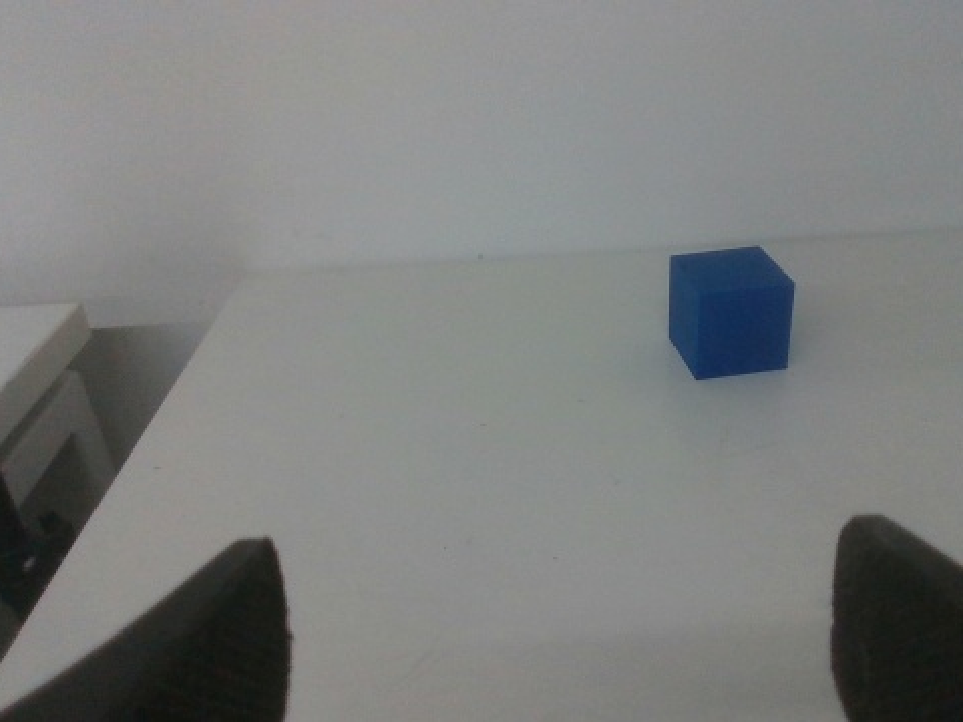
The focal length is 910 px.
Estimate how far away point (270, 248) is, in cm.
61.7
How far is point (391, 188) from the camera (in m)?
0.597
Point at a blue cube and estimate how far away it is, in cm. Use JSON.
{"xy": [730, 288], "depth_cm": 45.8}
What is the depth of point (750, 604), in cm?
33.5
